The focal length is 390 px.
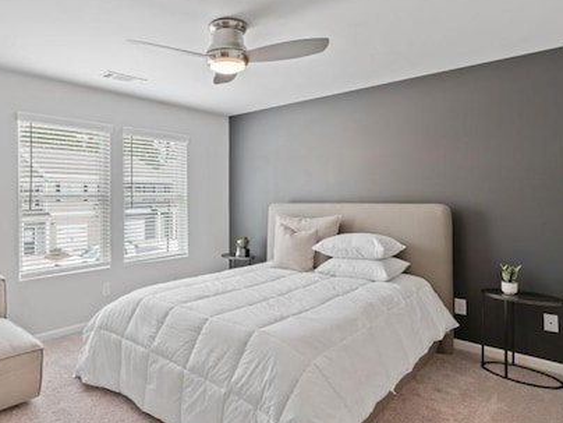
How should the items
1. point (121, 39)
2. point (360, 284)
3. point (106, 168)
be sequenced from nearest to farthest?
point (121, 39) → point (360, 284) → point (106, 168)

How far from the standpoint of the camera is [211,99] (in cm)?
435

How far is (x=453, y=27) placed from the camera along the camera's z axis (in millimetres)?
2766

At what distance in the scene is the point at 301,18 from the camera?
97.2 inches

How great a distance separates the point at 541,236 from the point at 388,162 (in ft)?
4.46

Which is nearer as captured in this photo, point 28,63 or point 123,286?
point 28,63

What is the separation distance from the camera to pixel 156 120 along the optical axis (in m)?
4.34

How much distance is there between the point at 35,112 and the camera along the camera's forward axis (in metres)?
3.24

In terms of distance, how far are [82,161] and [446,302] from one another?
357 cm

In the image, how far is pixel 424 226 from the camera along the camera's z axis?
3.71 meters

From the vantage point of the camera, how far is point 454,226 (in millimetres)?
3756

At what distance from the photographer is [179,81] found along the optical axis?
360 centimetres

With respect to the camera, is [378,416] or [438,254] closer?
[378,416]

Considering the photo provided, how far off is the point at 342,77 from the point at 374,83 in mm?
423

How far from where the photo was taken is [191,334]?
216 cm

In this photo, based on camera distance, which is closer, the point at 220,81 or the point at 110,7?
the point at 110,7

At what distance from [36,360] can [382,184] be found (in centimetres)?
335

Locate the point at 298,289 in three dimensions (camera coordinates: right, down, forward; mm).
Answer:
(105, 570, 2974)

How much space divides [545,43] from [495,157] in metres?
0.88

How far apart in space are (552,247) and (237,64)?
108 inches

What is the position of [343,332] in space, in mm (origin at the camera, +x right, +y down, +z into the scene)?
(312, 646, 2210)

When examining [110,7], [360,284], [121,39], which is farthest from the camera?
[360,284]

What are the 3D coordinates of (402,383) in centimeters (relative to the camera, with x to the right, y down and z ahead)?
(77, 114, 282)
